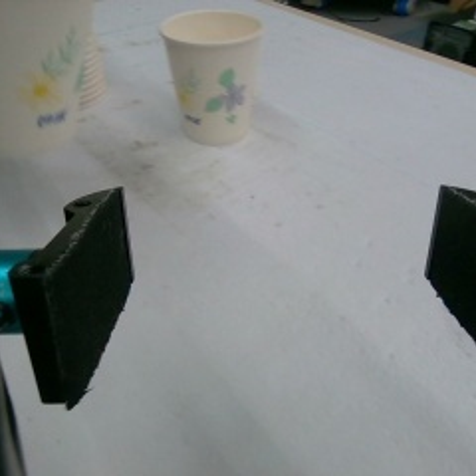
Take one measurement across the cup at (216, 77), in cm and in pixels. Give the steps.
True size ≈ 5.7 cm
Edges: (173, 77), (254, 77)
Size in pixels = 254 - 173 = 81 px
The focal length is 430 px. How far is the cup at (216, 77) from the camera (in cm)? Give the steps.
Depth = focal length * true size / size in pixels = 430 * 5.7 / 81 = 30.3 cm
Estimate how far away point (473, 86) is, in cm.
41.1
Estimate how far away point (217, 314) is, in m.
0.217
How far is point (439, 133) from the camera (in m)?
0.346
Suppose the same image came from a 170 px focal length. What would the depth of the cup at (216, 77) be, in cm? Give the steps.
Depth = focal length * true size / size in pixels = 170 * 5.7 / 81 = 12.0 cm
